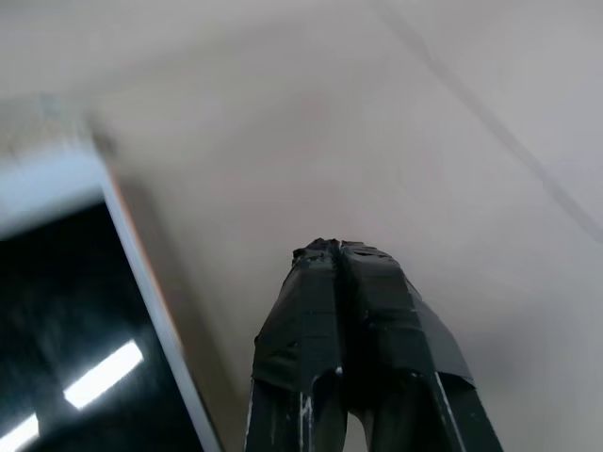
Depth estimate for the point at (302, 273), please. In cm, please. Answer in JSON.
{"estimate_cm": 7.2}
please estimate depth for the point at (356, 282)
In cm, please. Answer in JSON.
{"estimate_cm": 7.0}
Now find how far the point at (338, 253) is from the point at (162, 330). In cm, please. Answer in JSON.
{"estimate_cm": 4.7}
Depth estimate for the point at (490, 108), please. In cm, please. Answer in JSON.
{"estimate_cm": 15.6}
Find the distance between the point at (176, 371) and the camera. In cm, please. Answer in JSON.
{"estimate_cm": 8.6}
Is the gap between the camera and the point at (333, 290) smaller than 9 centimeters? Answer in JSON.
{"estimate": true}
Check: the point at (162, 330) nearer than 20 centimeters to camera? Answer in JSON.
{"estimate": true}
